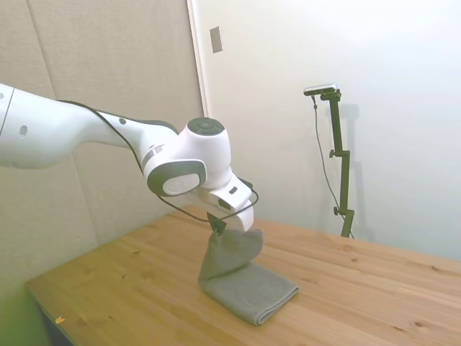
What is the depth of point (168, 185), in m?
0.524
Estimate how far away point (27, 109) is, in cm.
36.7
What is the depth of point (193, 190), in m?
0.695
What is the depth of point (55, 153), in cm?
39.8
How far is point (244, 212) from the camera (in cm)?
62.0
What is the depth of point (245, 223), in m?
0.634
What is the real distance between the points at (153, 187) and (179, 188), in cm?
4.9
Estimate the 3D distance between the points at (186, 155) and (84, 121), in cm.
17.5
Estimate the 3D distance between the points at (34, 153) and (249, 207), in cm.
40.9
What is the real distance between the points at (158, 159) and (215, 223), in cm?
28.1
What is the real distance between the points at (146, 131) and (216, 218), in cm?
27.9
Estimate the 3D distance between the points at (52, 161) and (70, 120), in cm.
6.4
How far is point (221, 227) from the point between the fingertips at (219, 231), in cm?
3.5
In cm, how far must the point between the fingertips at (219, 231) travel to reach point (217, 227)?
3.6
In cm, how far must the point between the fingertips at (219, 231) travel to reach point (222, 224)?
4.7
